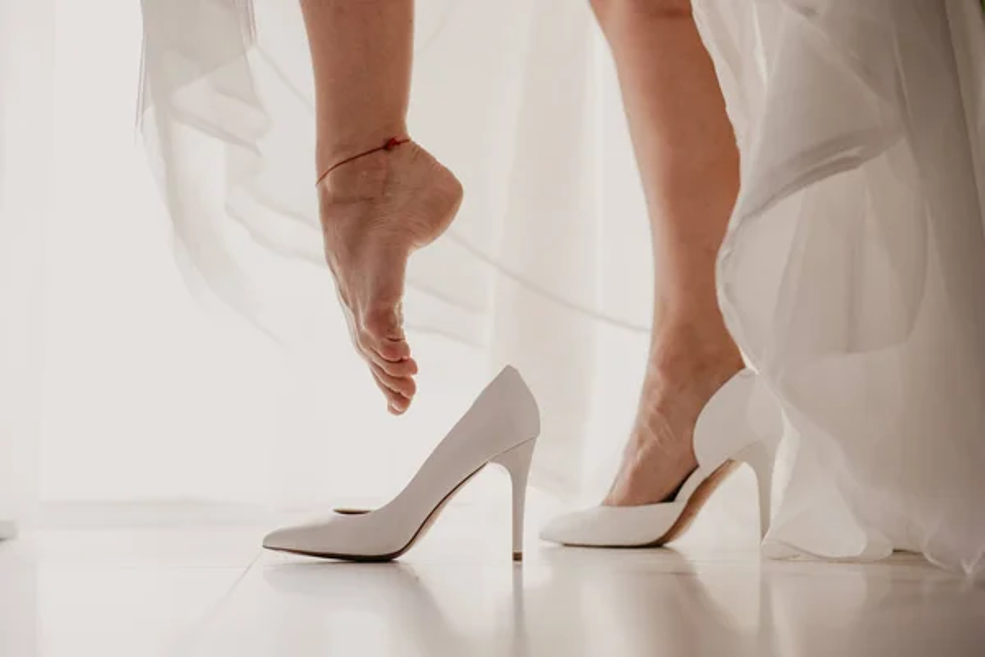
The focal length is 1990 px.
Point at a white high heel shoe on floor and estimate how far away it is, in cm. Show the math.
Pixel: (437, 483)
Edges: (273, 549), (539, 414)
Size in pixels = √((539 - 273)² + (549 - 414)²) = 298 px
True size ≈ 23.4 cm
Depth = focal length · true size / size in pixels = 1990 · 23.4 / 298 = 156.3 cm
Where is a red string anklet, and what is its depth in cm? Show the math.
Pixel: (361, 155)
Edges: (316, 181), (409, 140)
Size in pixels = √((409 - 316)² + (181 - 140)²) = 102 px
True size ≈ 8.0 cm
Depth = focal length · true size / size in pixels = 1990 · 8.0 / 102 = 156.1 cm
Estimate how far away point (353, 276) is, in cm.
153.0
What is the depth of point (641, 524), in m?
1.760
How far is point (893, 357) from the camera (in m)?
1.447
